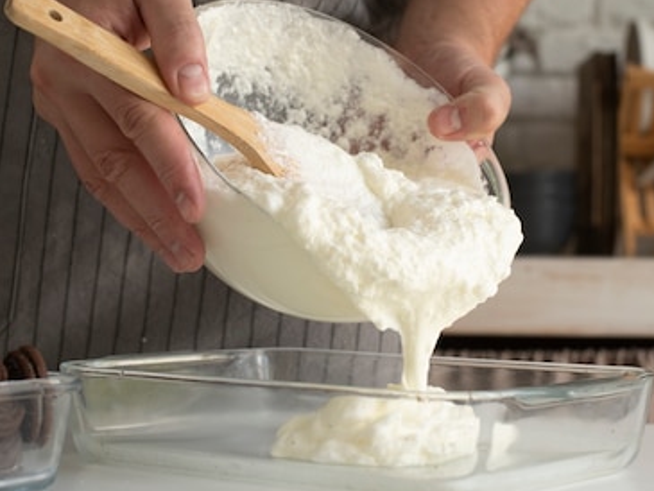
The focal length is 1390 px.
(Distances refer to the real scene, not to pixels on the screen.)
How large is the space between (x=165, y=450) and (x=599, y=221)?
1275 millimetres

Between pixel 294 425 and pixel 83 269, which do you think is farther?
pixel 83 269

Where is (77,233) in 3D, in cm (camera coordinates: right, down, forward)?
(-15, -1, 85)

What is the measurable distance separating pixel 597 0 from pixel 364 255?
1438 mm

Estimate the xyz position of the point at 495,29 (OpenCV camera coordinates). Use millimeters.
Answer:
(106, -136, 875)

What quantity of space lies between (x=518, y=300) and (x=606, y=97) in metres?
0.44

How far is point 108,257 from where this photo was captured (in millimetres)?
855

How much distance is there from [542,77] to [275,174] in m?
1.38

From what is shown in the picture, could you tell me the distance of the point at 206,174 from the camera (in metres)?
0.60

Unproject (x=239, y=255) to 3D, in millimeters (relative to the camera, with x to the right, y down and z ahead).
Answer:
(-39, 4, 627)

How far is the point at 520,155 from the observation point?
6.44ft

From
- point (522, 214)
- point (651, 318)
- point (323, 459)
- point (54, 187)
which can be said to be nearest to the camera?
point (323, 459)

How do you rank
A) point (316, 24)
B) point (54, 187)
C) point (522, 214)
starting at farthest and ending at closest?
point (522, 214)
point (54, 187)
point (316, 24)

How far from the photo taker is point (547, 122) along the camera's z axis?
196cm

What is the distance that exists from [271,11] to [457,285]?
174 mm

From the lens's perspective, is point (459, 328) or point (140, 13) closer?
point (140, 13)

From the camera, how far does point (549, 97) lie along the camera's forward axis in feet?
6.43

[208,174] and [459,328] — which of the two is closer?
[208,174]

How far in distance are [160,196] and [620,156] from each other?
1199 mm

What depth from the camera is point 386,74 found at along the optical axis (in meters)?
0.72

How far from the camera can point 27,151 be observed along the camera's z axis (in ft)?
2.80

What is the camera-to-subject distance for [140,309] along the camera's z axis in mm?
861

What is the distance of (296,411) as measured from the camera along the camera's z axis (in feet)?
1.85
